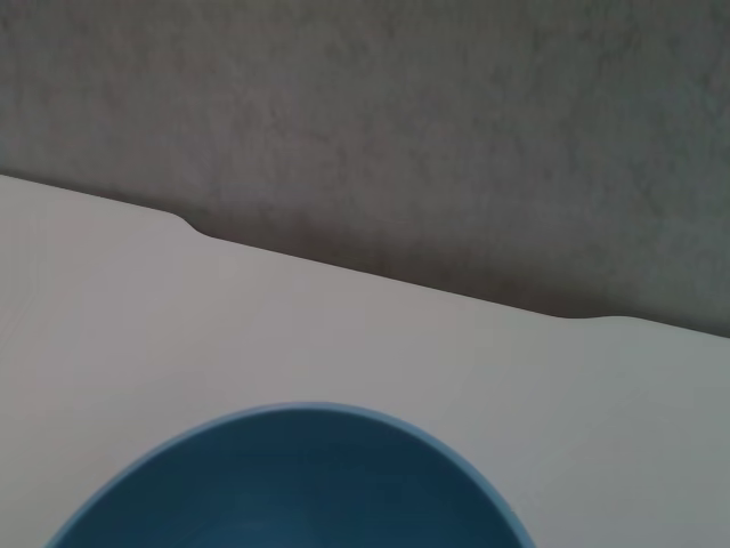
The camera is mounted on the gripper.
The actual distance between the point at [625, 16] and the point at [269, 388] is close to 0.325 m.
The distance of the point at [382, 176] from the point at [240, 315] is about 0.158 m.
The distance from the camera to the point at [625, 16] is 0.435 m.
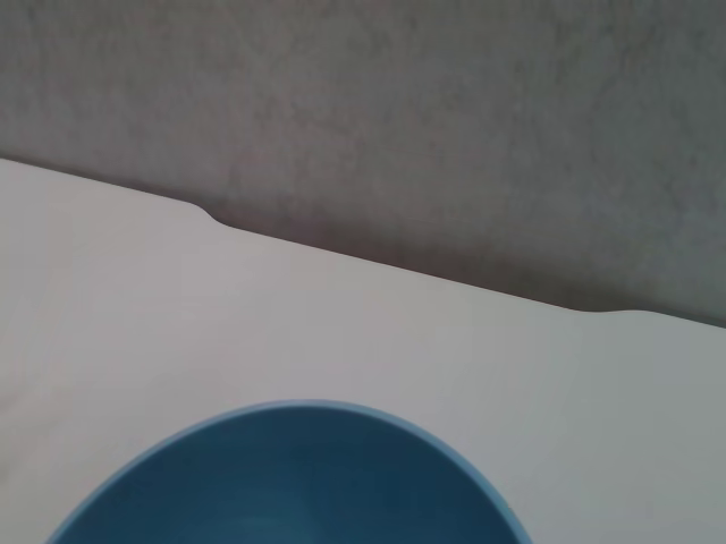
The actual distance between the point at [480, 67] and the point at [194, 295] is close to 0.269 m.
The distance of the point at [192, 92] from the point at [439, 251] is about 0.255 m.
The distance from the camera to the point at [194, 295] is 0.522 m.
